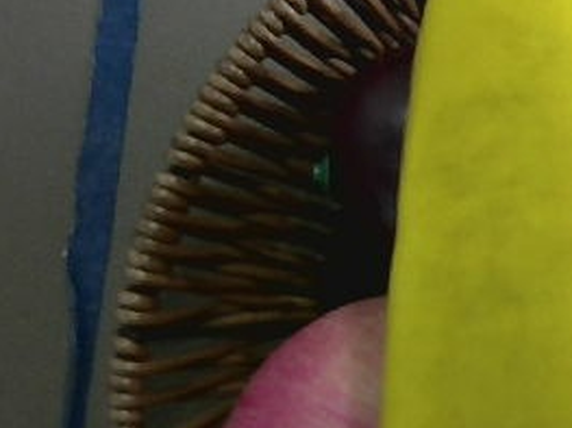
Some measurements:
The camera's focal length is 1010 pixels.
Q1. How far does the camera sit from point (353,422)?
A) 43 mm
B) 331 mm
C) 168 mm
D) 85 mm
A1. C

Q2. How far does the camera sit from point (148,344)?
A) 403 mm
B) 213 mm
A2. B

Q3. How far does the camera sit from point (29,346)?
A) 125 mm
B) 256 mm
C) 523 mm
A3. B

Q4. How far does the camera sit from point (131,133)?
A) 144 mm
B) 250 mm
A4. B

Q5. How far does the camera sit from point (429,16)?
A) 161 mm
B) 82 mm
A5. A

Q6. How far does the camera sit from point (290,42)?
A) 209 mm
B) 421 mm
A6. A

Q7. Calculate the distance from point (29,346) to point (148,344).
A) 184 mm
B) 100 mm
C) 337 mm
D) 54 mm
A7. D

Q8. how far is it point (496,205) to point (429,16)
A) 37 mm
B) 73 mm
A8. A

